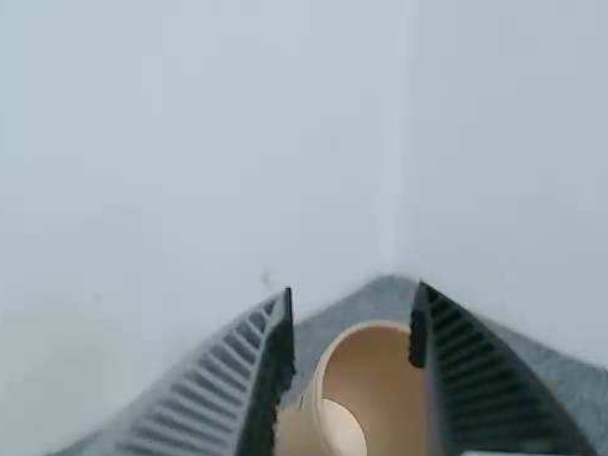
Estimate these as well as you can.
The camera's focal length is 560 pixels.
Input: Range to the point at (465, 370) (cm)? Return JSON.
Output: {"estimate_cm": 10.0}
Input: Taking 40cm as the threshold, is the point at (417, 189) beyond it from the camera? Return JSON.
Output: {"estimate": true}
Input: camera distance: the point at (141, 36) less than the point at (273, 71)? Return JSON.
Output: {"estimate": true}
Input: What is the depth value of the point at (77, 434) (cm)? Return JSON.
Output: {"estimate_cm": 51.2}
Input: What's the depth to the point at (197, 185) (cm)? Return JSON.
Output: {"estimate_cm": 51.6}
